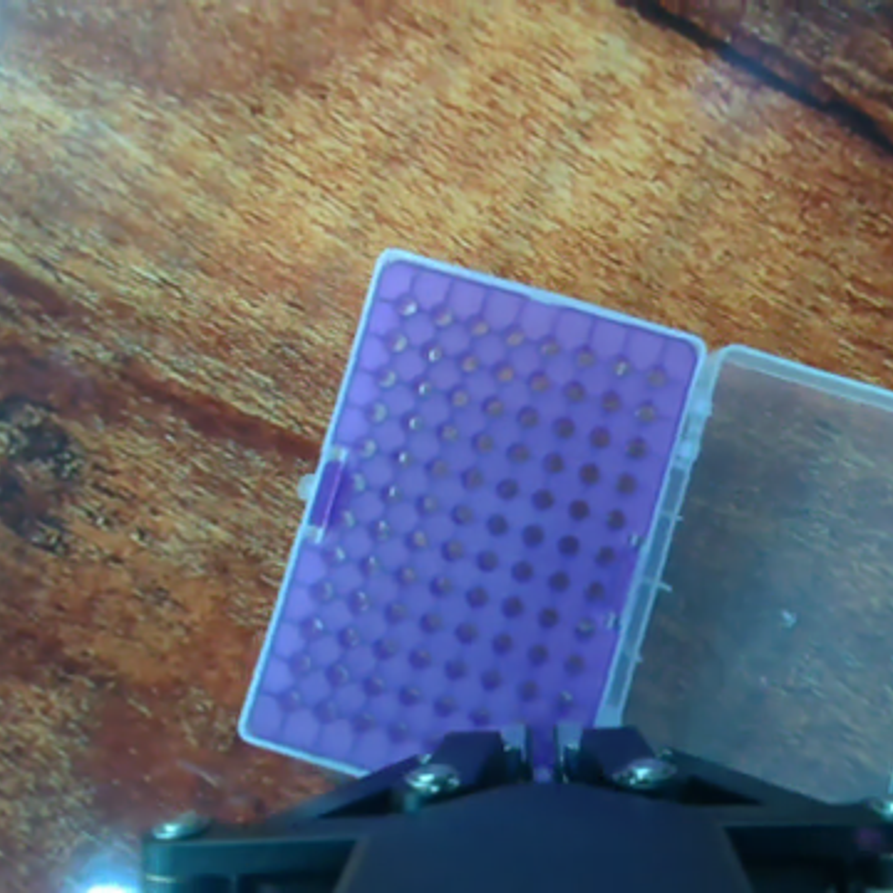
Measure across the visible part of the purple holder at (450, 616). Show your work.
Actual size ≈ 8.0 cm
Opposite edges: (312, 492), (630, 587)
Apparent size = sqrt((630 - 312)^2 + (587 - 492)^2) = 332 px
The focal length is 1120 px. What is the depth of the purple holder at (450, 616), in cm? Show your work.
Depth = focal length * actual size / apparent size = 1120 * 8.0 / 332 = 27.0 cm
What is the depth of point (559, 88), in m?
0.315
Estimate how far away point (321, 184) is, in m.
0.317
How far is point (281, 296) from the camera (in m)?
0.316
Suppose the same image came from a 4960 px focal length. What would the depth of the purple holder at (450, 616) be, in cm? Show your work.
Depth = focal length * actual size / apparent size = 4960 * 8.0 / 332 = 119.5 cm
